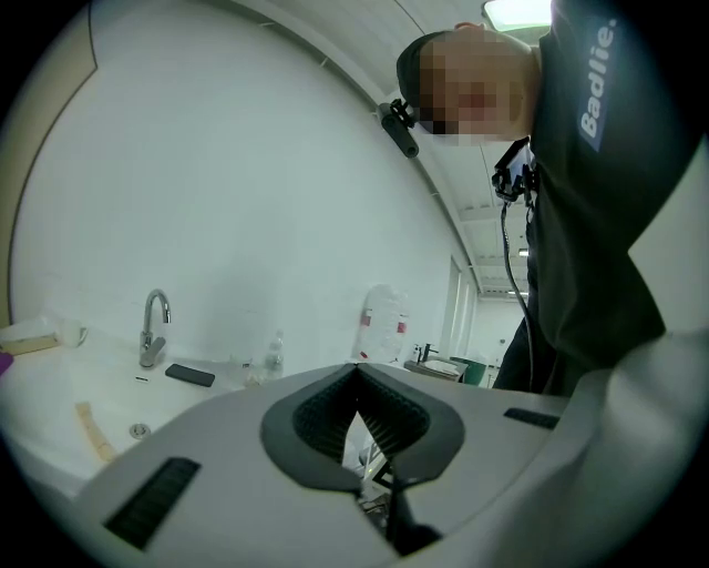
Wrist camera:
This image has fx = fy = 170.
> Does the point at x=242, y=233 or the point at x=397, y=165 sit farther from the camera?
The point at x=397, y=165
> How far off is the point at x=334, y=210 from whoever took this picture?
87.9 centimetres
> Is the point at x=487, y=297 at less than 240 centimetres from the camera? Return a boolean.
False
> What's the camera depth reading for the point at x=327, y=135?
80.6 centimetres
